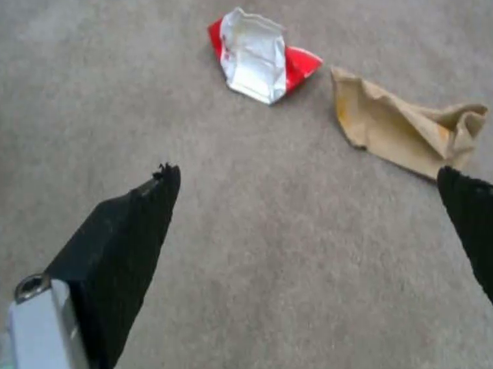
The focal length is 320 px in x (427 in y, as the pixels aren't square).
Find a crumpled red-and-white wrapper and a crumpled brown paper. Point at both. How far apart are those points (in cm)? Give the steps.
Crumpled red-and-white wrapper: at (257, 58), depth ≈ 40.5 cm
Crumpled brown paper: at (408, 126), depth ≈ 37.2 cm
Gap in the image plane ≈ 19.4 cm
Depth gap = 40.5 - 37.2 = 3.3 cm
Straight-line distance = sqrt(gap in the image plane^2 + depth gap^2) = sqrt(19.4^2 + 3.3^2) = 19.7 cm
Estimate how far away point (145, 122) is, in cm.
37.4
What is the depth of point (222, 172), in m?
0.353
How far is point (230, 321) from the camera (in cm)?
27.3
